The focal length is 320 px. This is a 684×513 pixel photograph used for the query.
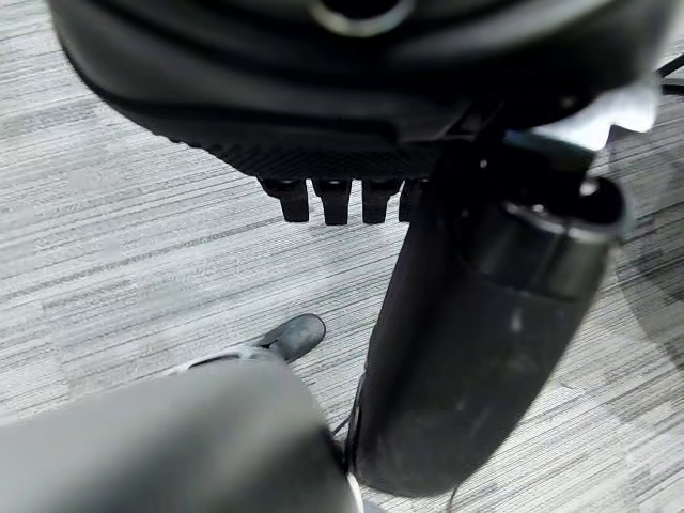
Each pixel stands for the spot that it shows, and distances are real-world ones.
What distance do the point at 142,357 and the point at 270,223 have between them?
1.030 feet

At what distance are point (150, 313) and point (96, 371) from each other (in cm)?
12.3

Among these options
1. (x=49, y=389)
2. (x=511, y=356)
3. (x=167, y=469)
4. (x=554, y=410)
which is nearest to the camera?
(x=511, y=356)

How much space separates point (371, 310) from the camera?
2.060 ft

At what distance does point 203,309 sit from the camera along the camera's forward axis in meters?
0.570

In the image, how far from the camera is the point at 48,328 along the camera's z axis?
52.7 centimetres

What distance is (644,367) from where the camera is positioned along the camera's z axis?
739 millimetres

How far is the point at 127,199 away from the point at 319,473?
0.611 metres

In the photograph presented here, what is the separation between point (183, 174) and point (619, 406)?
1.019 metres

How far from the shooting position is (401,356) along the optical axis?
0.063 meters

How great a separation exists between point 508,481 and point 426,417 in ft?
2.535

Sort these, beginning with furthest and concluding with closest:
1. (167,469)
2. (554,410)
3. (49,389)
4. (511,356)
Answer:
1. (554,410)
2. (49,389)
3. (167,469)
4. (511,356)

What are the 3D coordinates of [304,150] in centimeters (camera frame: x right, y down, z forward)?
(-1.1, -2.5, 6.7)

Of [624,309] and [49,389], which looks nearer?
[49,389]

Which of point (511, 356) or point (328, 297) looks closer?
point (511, 356)

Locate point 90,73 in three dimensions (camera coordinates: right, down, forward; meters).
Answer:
(-0.042, -0.031, 0.050)

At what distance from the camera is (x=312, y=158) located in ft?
0.238

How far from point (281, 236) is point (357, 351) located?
0.260m

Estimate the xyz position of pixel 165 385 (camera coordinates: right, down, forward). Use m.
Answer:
(-0.092, 0.055, 0.154)

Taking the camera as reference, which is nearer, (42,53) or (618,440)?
(42,53)

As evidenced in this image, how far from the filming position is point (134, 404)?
0.457 ft

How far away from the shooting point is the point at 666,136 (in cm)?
80.1

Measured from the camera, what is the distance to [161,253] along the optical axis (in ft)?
1.851
